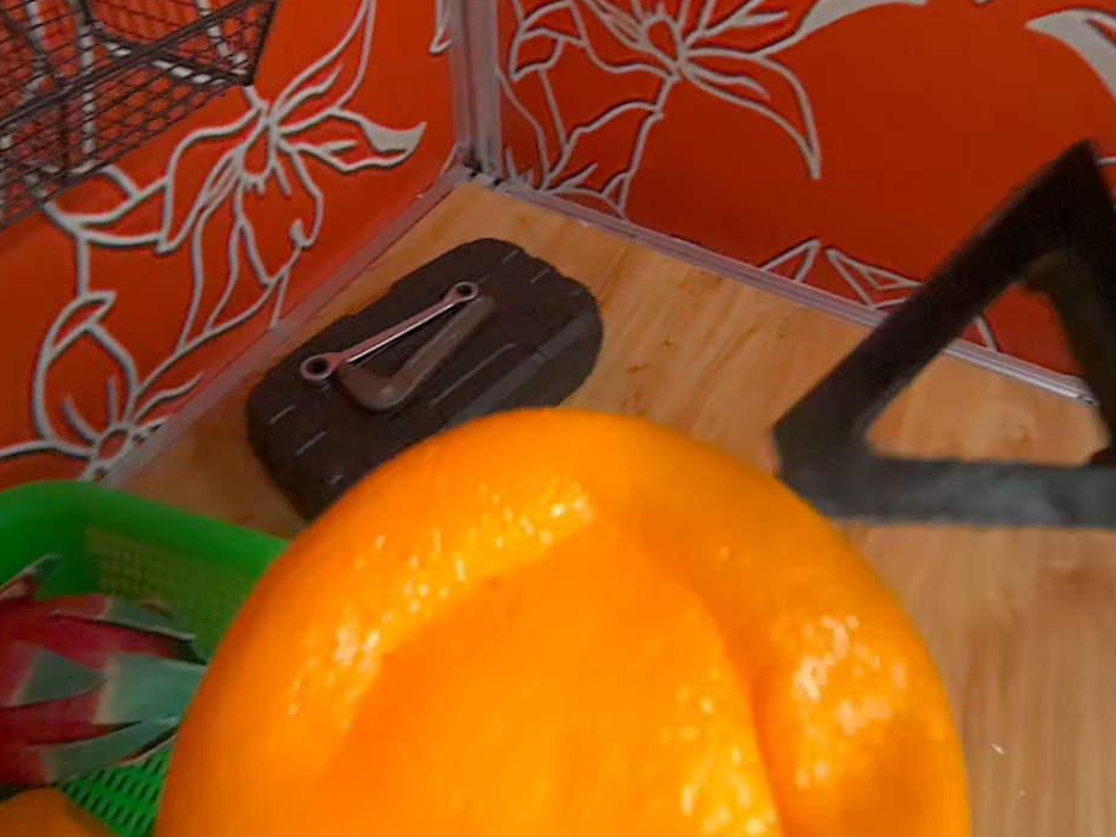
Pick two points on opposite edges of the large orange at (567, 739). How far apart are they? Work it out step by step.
Actual span ≈ 6.2 cm
Edges: (180, 739), (955, 739)
Apparent span = 955 − 180 = 775 px
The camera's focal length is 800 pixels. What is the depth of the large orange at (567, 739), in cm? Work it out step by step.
Depth = focal length × actual span / apparent span = 800 × 6.2 / 775 = 6.4 cm
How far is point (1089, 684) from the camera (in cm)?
47.1
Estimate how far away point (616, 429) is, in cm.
7.9
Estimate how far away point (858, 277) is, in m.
0.761
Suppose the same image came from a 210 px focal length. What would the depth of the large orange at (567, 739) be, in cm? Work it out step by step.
Depth = focal length × actual span / apparent span = 210 × 6.2 / 775 = 1.7 cm
